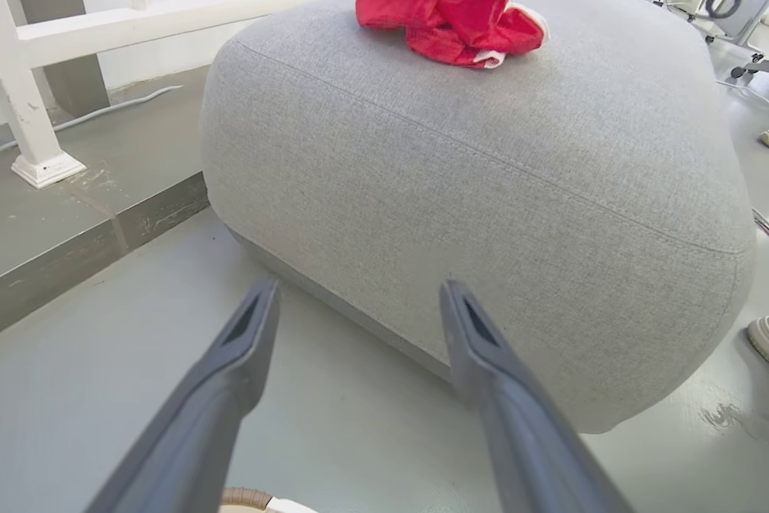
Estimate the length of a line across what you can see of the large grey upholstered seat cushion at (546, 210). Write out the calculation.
Actual span ≈ 50.4 cm
Edges: (231, 228), (747, 200)
Apparent span = sqrt((747 - 231)^2 + (228 - 200)^2) = 517 px
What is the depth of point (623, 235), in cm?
28.6
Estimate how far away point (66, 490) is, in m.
0.38
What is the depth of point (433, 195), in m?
0.33
